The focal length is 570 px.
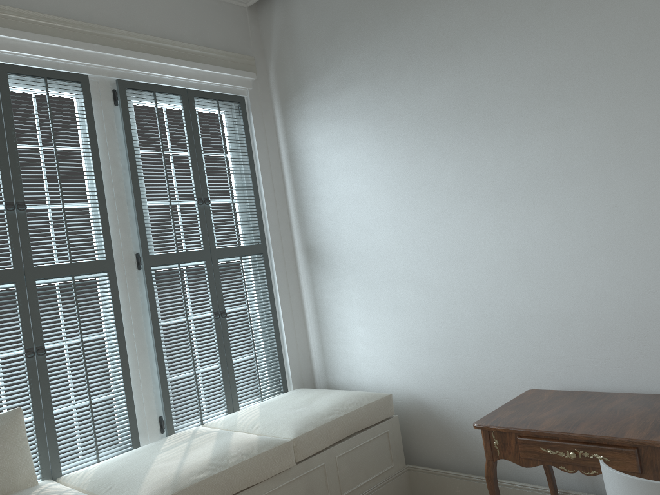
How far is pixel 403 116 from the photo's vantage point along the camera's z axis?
3.15 metres

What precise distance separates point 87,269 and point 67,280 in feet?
0.38

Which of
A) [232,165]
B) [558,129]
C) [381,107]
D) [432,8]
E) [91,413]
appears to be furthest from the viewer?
[232,165]

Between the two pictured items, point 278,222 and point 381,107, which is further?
point 278,222

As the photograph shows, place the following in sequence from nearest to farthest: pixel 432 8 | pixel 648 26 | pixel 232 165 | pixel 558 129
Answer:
1. pixel 648 26
2. pixel 558 129
3. pixel 432 8
4. pixel 232 165

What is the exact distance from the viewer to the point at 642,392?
243 centimetres

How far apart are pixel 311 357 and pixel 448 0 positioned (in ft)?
7.54

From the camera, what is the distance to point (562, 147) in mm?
2575

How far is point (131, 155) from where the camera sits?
121 inches

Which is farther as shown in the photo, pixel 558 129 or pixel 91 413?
pixel 91 413

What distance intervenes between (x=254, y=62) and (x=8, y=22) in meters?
1.50

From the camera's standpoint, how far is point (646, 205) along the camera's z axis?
2.36 metres

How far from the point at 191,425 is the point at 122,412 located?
1.23ft

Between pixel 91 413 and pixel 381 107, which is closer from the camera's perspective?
pixel 91 413

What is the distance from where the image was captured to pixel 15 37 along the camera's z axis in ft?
8.90

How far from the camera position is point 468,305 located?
117 inches

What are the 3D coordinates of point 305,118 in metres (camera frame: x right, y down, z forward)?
(-0.16, -0.83, 3.67)

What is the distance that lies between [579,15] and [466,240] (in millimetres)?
1139

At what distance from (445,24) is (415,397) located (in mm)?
2024

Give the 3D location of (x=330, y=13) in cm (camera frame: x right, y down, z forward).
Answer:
(0, -141, 345)

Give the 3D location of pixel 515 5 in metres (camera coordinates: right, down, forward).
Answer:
(0.87, -1.13, 2.67)

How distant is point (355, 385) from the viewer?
3559mm

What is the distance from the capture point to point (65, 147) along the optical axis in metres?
2.82
